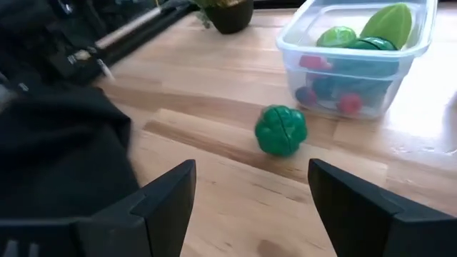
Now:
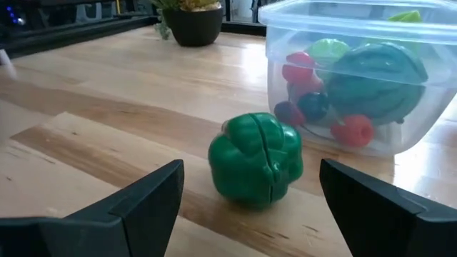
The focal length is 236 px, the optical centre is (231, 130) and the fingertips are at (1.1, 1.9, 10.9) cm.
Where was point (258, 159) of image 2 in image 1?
[280, 133]
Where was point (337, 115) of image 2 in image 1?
[339, 92]
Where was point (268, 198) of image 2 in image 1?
[288, 151]
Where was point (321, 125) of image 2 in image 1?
[329, 99]
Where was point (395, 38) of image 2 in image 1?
[362, 59]
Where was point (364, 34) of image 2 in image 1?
[340, 57]
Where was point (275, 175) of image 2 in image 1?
[289, 140]
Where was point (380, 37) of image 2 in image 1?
[352, 58]
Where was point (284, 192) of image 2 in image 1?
[297, 147]
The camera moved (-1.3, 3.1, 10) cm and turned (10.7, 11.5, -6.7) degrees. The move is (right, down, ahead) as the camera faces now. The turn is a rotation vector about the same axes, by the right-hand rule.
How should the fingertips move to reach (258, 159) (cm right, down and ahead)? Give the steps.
Same point in image 1: (280, 133)
Lens distortion: small
With the camera's turn undone = (280, 133) rotated by (-10.7, -11.5, 6.7) degrees = (229, 180)
Shift in x = 229 - 258 = -29 px
Pixels from centre = 229 - 231 = -2 px
Depth = (focal length × move right - pixels from centre × move ahead) / shift = (236 × (-1.3) - (-2) × 10) / (-29) = (-306.8 - (-20)) / (-29) = -286.8 / (-29) = 9.9 cm
Right of the camera = (x - centre x) × depth / focal length = (258 - 231) × 9.9 / 236 = 1.1 cm
Down from the camera = (y - centre y) × depth / focal length = (159 - 130) × 9.9 / 236 = 1.2 cm
Offset = (right, down, depth) - fingertips = (1.1, 1.2, 9.9) - (1.1, 1.9, 10.9) = (0.0, -0.7, -1.0) cm
Between the fingers? yes
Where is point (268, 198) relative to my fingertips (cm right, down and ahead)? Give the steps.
Same point in image 1: (288, 151)
Lens distortion: small
With the camera's turn undone = (288, 151) rotated by (-10.7, -11.5, 6.7) degrees = (235, 199)
Shift in x = 235 - 268 = -33 px
Pixels from centre = 235 - 231 = 4 px
Depth = (focal length × move right - pixels from centre × move ahead) / shift = (236 × (-1.3) - 4 × 10) / (-33) = (-306.8 - 40) / (-33) = -346.8 / (-33) = 10.5 cm
Right of the camera = (x - centre x) × depth / focal length = (268 - 231) × 10.5 / 236 = 1.6 cm
Down from the camera = (y - centre y) × depth / focal length = (198 - 130) × 10.5 / 236 = 3.0 cm
Offset = (right, down, depth) - fingertips = (1.6, 3.0, 10.5) - (1.1, 1.9, 10.9) = (0.5, 1.1, -0.4) cm
Between the fingers? yes
